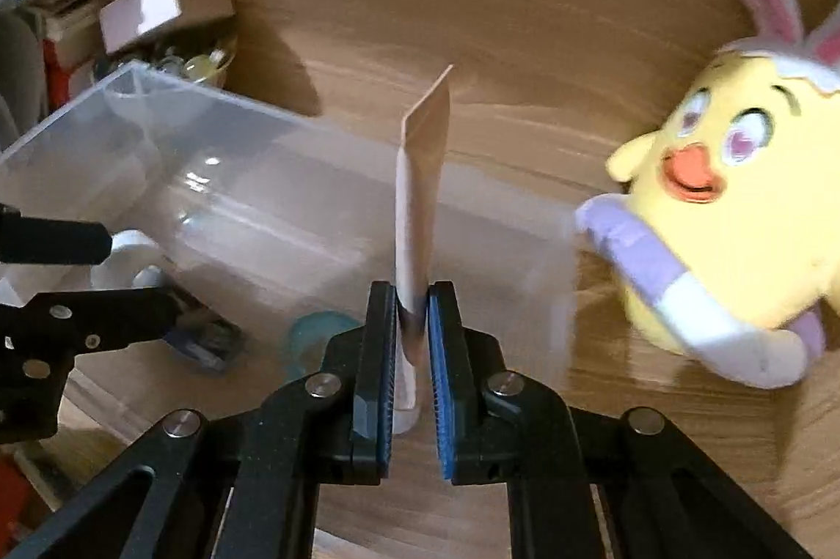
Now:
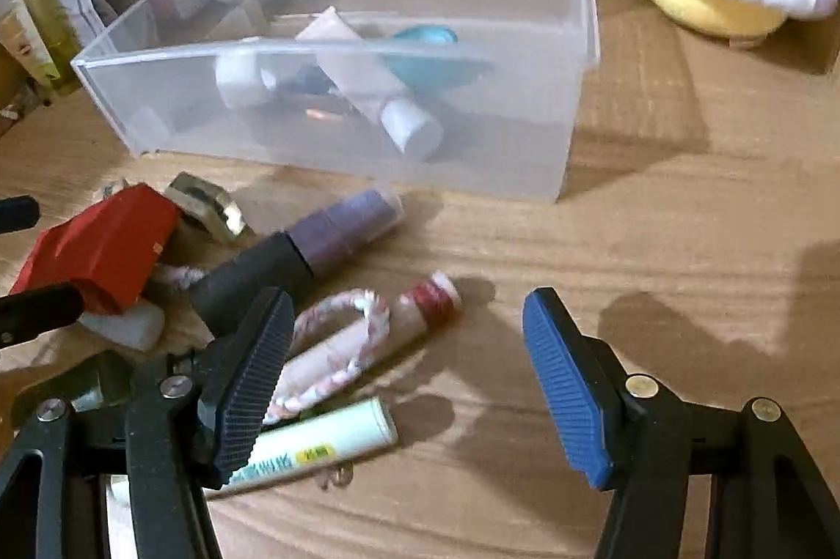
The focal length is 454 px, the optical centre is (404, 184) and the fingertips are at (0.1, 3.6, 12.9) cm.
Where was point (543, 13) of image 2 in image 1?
[492, 313]
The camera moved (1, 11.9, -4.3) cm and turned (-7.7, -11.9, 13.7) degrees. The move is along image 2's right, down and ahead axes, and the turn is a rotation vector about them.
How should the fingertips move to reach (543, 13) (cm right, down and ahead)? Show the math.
In image 1: (492, 313)
Lens distortion: too large to triangulate
Estimated depth ≈ 27.3 cm
Right of the camera ≈ 9.2 cm
Down from the camera ≈ -11.3 cm
Offset = (right, down, depth) - fingertips = (9.2, -11.3, 27.3) - (0.1, 3.6, 12.9) = (9.1, -14.9, 14.4) cm
Would closing now pinch that exact spot? no
